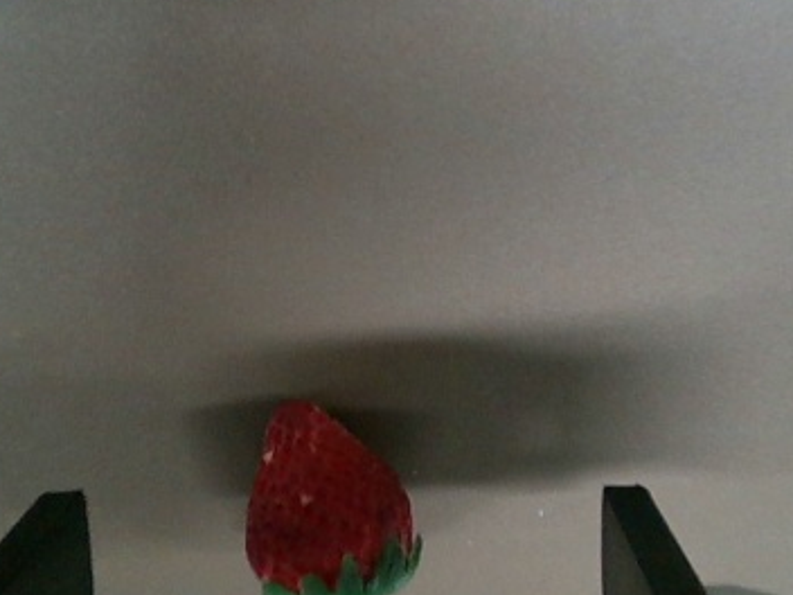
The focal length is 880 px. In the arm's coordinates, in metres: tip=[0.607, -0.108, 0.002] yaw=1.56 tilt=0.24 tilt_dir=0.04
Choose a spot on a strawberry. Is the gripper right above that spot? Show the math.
Strawberry: at (336, 544)
Spot straight below the gripper: (347, 503)
Error right in the image ~ -0.001 m
Error up in the image ~ 0.001 m
Image right, in the arm's axes = (cos(yaw), sin(yaw)) = (cos(1.56), sin(1.56)) = (0.011, 1.000)
Image up, in the arm's axes = (-sin(yaw), cos(yaw)) = (-1.000, 0.011)
Move = error right * image right + error up * image up = -0.001 * (0.011, 1.000) + 0.001 * (-1.000, 0.011) = (-0.001, -0.001) m
New position = tip + move = (0.607, -0.108) + (-0.001, -0.001) = (0.606, -0.109) m
Distance to move = sqrt((-0.001)**2 + (-0.001)**2) = 0.001 m
Lined up (within 0.02 m)? 0.001 < 0.02, so yes
